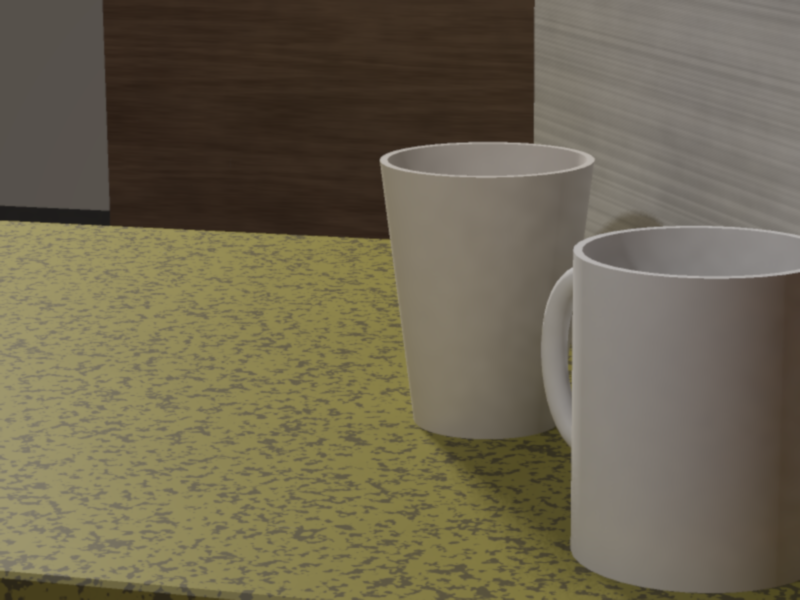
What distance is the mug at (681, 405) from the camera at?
782 millimetres.
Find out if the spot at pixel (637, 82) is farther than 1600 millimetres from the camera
No.
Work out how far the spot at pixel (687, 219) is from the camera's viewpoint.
1004 millimetres.
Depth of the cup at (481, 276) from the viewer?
955 millimetres.
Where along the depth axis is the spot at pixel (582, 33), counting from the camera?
1095 millimetres.
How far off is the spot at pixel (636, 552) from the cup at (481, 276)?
188 millimetres.
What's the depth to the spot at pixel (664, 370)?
782 millimetres.
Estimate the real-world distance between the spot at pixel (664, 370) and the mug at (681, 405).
13 millimetres.
